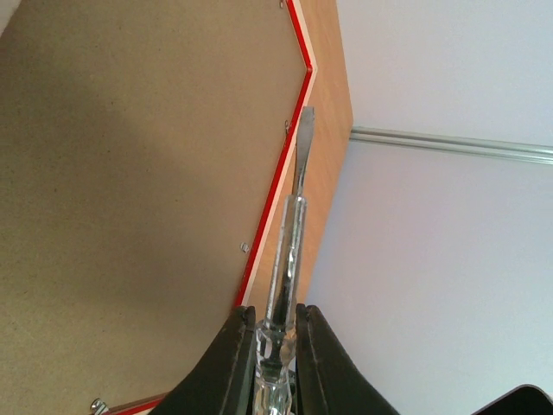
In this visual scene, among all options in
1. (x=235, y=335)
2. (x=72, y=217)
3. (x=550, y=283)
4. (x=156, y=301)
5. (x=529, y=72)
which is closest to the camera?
(x=235, y=335)

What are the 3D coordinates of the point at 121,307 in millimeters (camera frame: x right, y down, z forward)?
(-102, 69, 225)

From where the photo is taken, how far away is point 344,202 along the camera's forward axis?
836mm

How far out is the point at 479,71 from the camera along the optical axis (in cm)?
60.0

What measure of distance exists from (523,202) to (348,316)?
452mm

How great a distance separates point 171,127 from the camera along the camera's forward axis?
23.8 cm

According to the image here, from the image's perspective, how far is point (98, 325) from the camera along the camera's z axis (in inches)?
8.27

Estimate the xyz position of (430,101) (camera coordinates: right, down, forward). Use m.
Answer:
(0.331, -0.218, 0.709)

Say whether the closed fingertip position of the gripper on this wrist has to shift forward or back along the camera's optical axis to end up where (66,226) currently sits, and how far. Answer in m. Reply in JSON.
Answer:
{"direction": "forward", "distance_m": 0.081}

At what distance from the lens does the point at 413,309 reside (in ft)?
2.332

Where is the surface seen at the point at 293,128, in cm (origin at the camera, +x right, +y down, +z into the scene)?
(2.6, -10.1, 44.7)

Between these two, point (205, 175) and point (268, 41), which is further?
point (268, 41)

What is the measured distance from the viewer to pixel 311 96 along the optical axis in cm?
52.8

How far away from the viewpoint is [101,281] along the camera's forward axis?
20.5 centimetres

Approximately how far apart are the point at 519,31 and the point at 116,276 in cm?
64.3

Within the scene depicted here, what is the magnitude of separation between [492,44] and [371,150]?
0.363 metres

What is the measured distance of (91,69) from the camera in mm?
174

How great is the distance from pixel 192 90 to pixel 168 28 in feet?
0.146

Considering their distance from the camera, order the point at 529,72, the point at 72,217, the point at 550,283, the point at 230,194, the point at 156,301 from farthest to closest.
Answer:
the point at 550,283
the point at 529,72
the point at 230,194
the point at 156,301
the point at 72,217

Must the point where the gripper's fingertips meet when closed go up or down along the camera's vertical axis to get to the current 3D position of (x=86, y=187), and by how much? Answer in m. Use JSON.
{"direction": "up", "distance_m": 0.044}

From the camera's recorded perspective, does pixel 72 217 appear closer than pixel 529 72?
Yes

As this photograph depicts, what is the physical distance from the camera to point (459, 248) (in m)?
0.730

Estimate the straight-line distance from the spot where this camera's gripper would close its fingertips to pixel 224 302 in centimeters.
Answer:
28.3

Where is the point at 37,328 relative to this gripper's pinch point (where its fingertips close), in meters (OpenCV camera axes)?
(-0.122, 0.030, 0.077)

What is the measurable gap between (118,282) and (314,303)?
1.984ft

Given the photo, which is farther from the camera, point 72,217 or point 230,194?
point 230,194

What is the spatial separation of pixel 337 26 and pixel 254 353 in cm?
63.2
